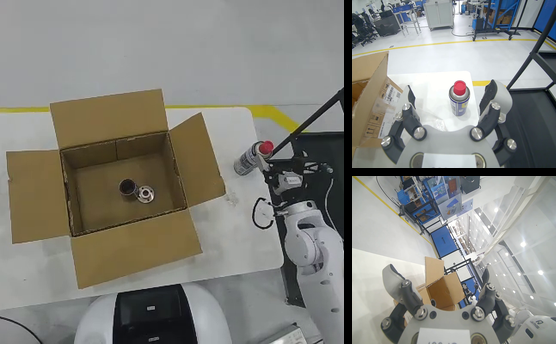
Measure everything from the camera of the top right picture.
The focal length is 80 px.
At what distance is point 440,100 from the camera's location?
1.268 ft

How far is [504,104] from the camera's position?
7.6cm

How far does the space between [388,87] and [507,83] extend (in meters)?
1.390

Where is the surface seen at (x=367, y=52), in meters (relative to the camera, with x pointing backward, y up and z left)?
(-2.569, 1.056, 3.036)

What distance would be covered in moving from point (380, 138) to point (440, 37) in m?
2.790

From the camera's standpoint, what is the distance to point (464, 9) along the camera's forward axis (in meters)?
3.984

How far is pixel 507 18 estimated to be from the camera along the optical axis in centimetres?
205.8

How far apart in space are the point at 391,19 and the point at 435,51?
117.27 inches

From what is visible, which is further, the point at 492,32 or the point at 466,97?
the point at 492,32

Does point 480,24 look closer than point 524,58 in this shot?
No

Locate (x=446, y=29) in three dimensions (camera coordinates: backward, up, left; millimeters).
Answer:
(-2861, 1971, 164)

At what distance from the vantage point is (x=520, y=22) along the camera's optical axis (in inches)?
81.62

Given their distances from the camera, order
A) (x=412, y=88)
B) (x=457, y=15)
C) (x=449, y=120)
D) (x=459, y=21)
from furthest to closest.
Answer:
(x=457, y=15) > (x=459, y=21) > (x=412, y=88) > (x=449, y=120)

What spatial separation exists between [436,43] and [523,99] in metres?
2.321

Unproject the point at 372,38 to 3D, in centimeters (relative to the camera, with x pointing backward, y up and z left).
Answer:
(-317.4, 191.7, 351.5)

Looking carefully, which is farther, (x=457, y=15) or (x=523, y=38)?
(x=457, y=15)

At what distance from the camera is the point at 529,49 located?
1558mm

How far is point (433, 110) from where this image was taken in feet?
1.178

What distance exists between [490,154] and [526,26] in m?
3.645

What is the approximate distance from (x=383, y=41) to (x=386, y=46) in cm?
80.8

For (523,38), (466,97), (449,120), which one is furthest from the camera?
(523,38)

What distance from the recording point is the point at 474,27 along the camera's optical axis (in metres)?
2.521

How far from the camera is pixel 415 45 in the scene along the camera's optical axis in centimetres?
229.9
